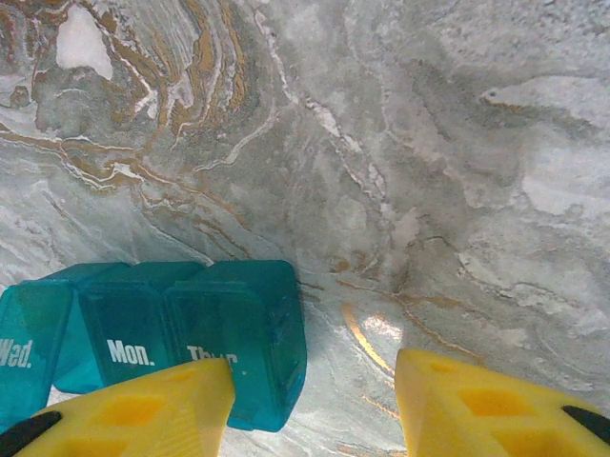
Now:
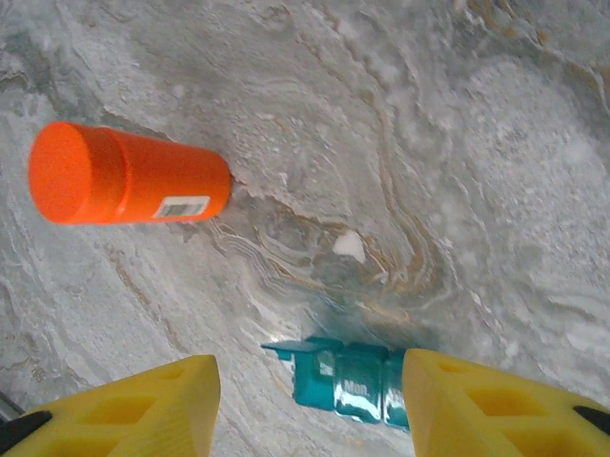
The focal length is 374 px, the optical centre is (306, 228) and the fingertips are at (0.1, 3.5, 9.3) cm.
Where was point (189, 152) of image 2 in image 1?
out of view
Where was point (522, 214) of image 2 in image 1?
out of view
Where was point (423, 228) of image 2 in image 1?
out of view
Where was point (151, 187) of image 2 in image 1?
out of view
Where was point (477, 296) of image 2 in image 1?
[329, 116]
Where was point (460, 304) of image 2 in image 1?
[297, 139]
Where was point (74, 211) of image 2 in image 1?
out of view
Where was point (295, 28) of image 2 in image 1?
out of view
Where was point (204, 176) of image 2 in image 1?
out of view
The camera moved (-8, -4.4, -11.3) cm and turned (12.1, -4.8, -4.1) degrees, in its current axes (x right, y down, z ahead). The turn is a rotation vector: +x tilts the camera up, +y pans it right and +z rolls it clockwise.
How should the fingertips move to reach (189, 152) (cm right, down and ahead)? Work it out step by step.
In image 1: out of view, so can't triangulate
Depth by eye ~ 23.8 cm
Right of the camera = (x - centre x) * depth / focal length = (189 - 306) * 23.8 / 374 = -7.4 cm
Down from the camera = (y - centre y) * depth / focal length = (152 - 228) * 23.8 / 374 = -4.8 cm
Offset = (right, down, depth) - fingertips = (-7.4, -4.8, 23.8) - (0.1, 3.5, 9.3) = (-7.5, -8.3, 14.5) cm
If I closed now, would that point be between the fingertips? no
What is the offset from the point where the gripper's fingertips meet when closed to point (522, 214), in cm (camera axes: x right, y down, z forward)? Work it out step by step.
In image 1: out of view, so can't triangulate
Depth by eye ~ 19.3 cm
Right of the camera ~ 11.3 cm
Down from the camera ~ -0.7 cm
Offset = (right, down, depth) - fingertips = (11.3, -0.7, 19.3) - (0.1, 3.5, 9.3) = (11.2, -4.2, 10.0) cm
If I closed now, would that point be between the fingertips? no
